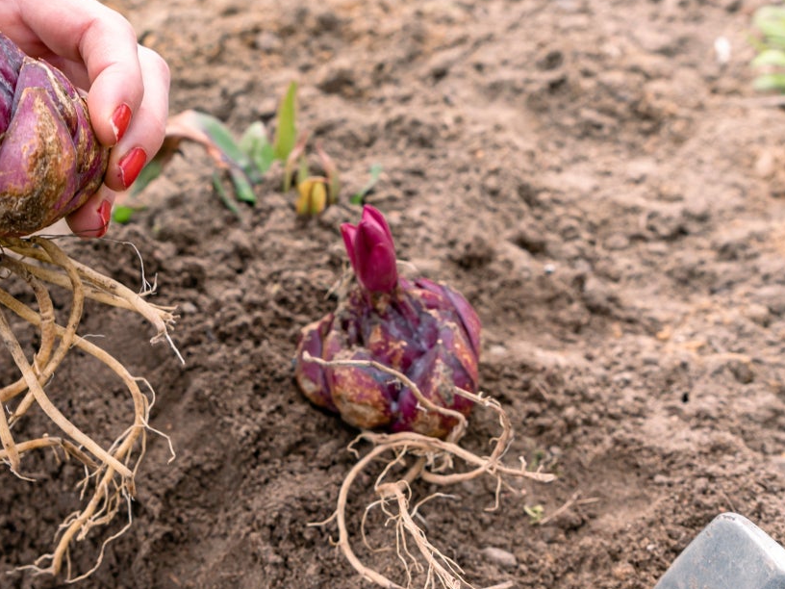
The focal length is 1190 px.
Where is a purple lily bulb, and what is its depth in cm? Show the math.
Position in the image: (391, 342)
Endpoints: (364, 207), (412, 428)
Span in pixels = sqrt((412 - 364)^2 + (428 - 207)^2) = 226 px
Actual span ≈ 8.5 cm
Depth = focal length * actual span / span in pixels = 1190 * 8.5 / 226 = 44.8 cm
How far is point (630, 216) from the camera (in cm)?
62.5
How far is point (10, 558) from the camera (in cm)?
45.6
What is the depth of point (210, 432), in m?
0.475
